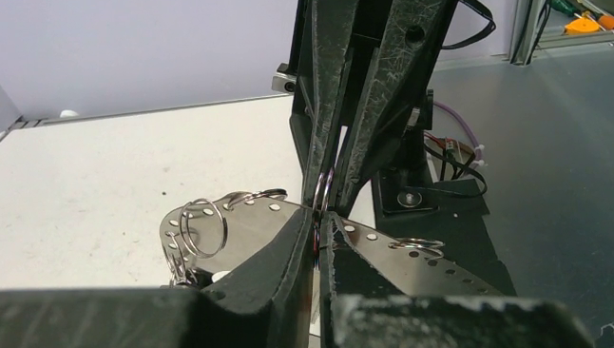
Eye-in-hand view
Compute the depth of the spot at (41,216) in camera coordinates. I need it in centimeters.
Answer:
63.2 centimetres
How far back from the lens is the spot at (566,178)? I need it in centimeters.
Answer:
50.5 centimetres
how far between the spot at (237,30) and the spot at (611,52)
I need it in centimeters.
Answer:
69.3 centimetres
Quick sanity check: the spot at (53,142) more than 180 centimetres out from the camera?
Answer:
no
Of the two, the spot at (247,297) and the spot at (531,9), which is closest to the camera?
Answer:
the spot at (247,297)
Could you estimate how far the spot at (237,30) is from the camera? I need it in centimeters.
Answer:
77.9 centimetres
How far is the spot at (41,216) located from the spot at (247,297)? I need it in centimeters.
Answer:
67.8 centimetres
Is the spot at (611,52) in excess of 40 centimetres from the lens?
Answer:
yes
